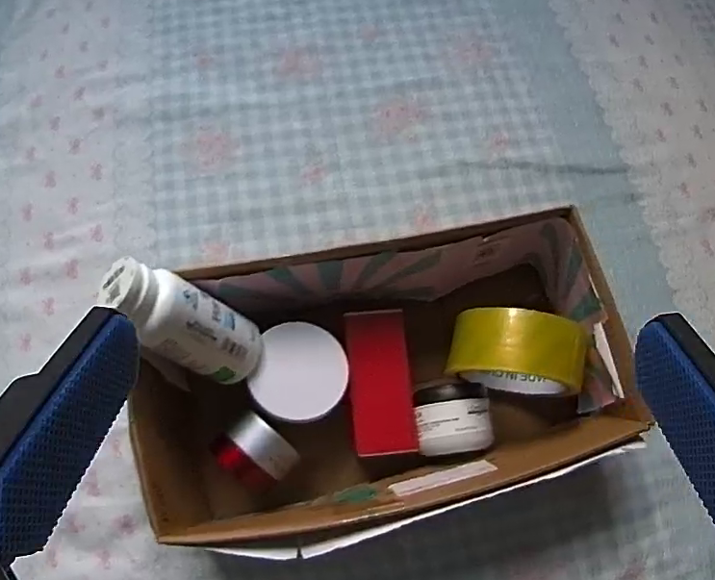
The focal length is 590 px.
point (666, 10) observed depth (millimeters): 565
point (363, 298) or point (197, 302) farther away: point (363, 298)
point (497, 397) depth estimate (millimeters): 444
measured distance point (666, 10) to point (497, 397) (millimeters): 488
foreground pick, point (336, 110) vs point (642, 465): point (642, 465)
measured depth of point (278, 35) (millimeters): 538
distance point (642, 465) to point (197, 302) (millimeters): 362
